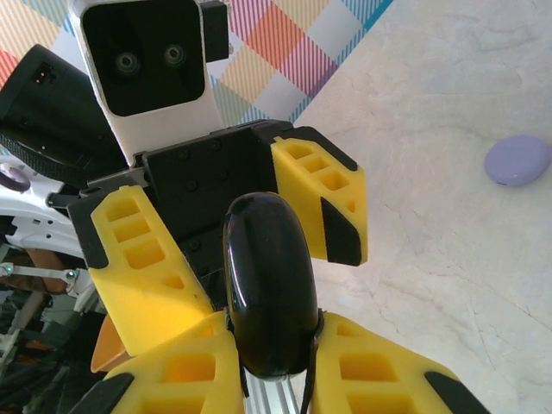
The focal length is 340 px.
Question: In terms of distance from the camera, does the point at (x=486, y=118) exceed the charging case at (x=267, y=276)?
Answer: Yes

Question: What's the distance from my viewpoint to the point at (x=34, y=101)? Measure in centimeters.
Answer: Roughly 18.4 centimeters

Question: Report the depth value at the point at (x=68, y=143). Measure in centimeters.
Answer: Roughly 20.4 centimeters

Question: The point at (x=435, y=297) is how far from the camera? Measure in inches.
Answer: Roughly 12.8 inches

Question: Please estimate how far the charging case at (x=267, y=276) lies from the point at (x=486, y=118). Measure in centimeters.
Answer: Roughly 39.2 centimeters

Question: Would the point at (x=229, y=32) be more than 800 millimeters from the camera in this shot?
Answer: No

